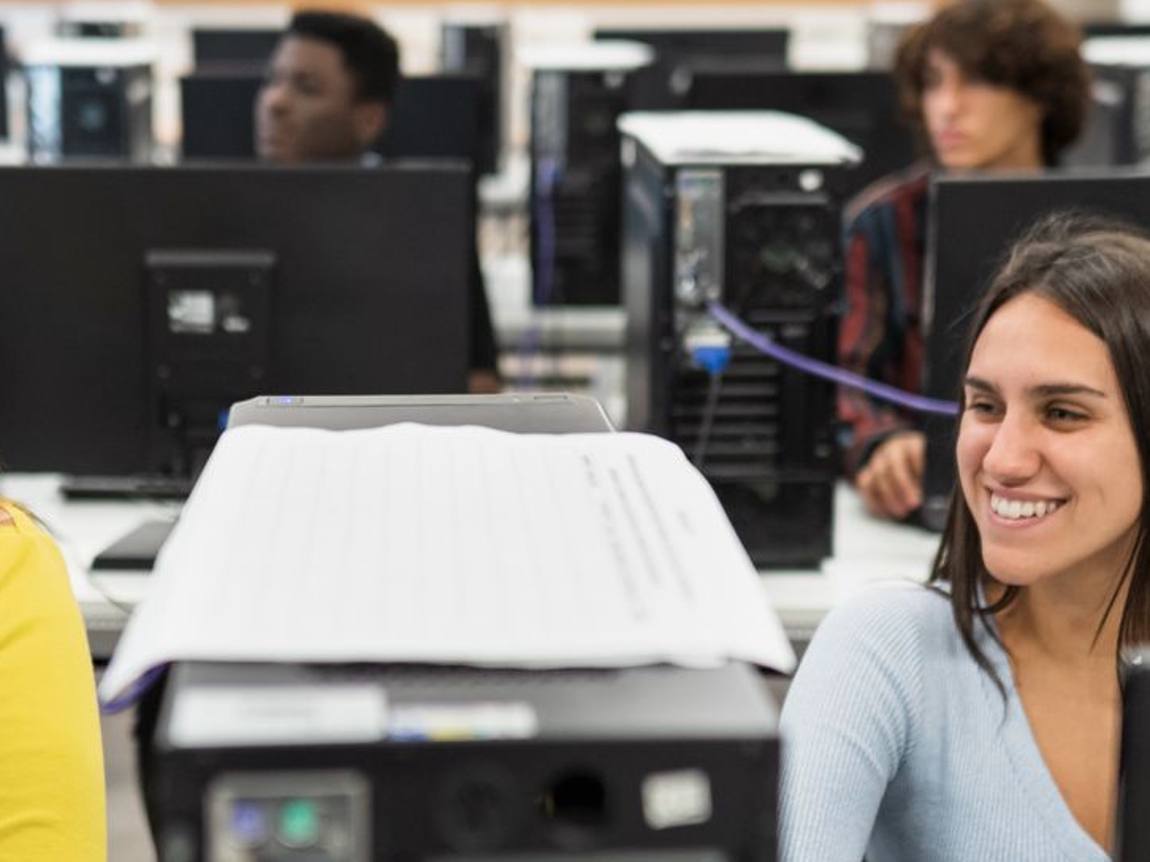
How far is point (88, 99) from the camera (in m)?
4.852
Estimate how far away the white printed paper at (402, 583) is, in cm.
77.1
